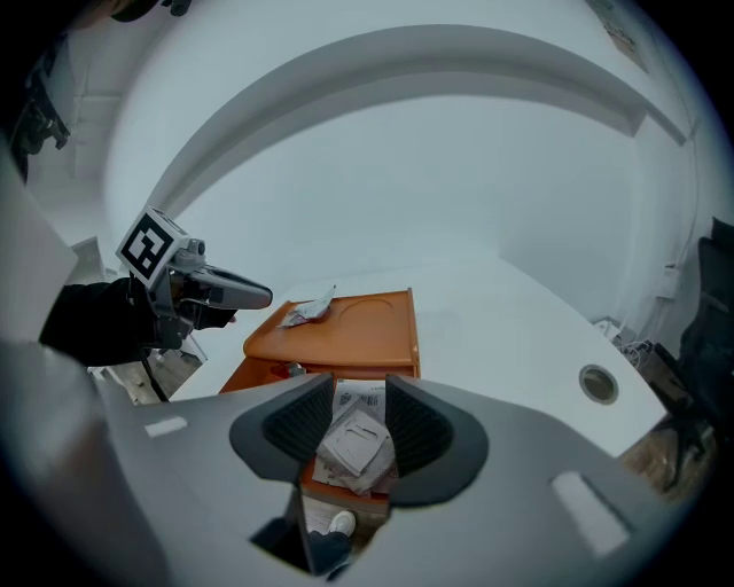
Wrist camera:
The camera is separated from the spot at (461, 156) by 41.7cm.
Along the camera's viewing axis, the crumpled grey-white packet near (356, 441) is 13.7cm out.
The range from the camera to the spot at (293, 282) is 73.3cm.
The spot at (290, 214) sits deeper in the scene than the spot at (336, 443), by 46.5cm.
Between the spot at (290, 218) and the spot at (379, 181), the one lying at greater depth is the spot at (290, 218).
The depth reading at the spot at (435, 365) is 22.5cm.
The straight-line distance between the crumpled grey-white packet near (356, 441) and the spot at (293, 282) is 69.4cm.
